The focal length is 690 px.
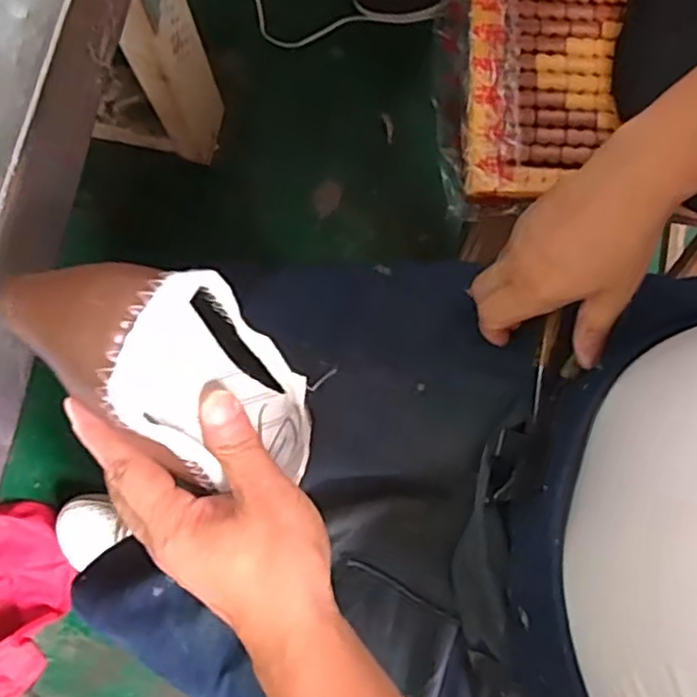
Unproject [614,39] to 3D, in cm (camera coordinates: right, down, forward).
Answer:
(24.3, -28.2, 61.9)

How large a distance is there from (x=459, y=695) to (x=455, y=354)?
0.220 meters

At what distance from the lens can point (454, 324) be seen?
0.491 metres

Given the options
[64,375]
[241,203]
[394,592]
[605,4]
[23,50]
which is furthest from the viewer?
[241,203]

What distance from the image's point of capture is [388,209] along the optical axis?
1060mm

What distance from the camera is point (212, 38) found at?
3.405ft

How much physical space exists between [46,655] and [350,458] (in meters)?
0.687

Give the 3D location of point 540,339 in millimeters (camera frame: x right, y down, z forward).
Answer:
(130, -6, 458)

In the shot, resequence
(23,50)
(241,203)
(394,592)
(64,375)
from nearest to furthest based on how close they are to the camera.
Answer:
(64,375), (23,50), (394,592), (241,203)

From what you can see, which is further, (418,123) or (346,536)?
(418,123)

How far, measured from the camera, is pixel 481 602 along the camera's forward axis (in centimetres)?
42.0

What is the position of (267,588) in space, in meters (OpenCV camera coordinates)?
(-0.037, 0.112, 0.320)

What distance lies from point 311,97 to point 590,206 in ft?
2.515

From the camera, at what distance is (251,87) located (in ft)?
3.460

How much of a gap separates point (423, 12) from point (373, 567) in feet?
2.906

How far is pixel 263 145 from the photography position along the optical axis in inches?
41.27

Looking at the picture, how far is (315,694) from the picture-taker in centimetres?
31.0

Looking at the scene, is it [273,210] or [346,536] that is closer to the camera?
[346,536]

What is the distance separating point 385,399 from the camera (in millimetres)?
481

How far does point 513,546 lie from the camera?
1.421ft

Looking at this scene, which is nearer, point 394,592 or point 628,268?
point 628,268

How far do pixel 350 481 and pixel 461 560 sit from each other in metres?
0.095

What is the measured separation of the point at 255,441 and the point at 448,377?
0.186m
